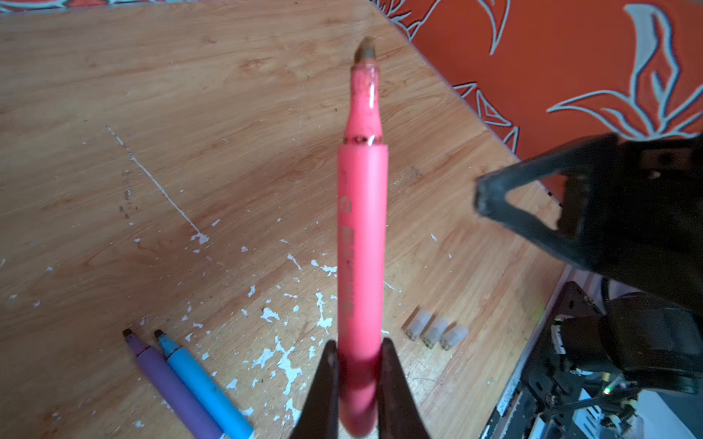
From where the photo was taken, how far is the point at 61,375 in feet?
0.690

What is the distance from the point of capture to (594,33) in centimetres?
40.5

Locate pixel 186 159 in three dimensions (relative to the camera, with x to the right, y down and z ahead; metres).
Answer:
(-0.200, -0.068, 0.305)

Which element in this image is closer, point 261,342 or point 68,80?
point 261,342

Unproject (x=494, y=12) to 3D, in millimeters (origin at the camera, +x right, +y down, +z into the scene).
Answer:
(286, -390, 488)

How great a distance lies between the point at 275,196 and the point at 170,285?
0.139m

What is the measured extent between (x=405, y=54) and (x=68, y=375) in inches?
25.98

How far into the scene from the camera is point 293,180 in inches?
13.30

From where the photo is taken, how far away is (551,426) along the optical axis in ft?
1.028

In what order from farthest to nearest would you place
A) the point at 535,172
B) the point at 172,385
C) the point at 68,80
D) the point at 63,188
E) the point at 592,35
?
1. the point at 592,35
2. the point at 68,80
3. the point at 63,188
4. the point at 172,385
5. the point at 535,172

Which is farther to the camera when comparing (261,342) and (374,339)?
(261,342)

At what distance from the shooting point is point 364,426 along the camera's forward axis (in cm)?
8.9

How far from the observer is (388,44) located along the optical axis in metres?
0.532

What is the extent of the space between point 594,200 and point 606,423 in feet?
1.298

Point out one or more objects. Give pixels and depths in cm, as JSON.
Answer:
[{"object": "pink pen", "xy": [362, 226], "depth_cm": 7.3}]

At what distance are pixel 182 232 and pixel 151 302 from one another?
0.223ft

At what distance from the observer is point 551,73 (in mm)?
470

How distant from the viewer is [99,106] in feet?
0.977
